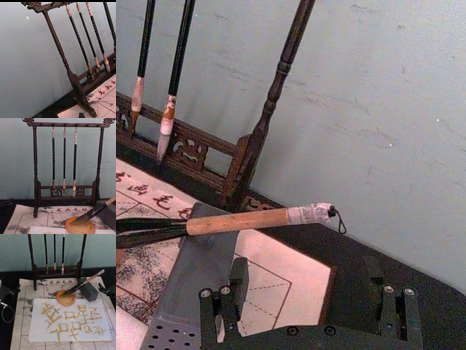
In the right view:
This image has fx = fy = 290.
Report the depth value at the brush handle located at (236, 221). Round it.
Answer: That's 22 centimetres.
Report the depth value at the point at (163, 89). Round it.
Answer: That's 45 centimetres.
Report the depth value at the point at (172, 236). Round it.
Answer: That's 23 centimetres.
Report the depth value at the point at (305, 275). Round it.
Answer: That's 34 centimetres.
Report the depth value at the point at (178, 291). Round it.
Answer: That's 19 centimetres.
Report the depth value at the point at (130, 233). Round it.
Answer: That's 23 centimetres.
